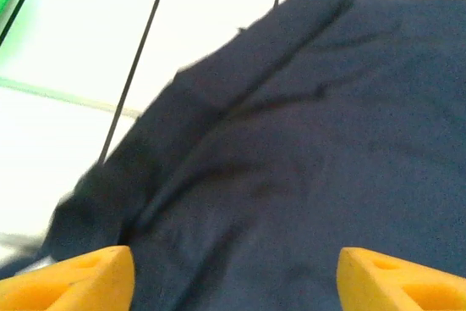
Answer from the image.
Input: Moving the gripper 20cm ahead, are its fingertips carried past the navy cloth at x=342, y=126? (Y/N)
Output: Y
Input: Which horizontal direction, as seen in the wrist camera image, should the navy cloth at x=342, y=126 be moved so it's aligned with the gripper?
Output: left
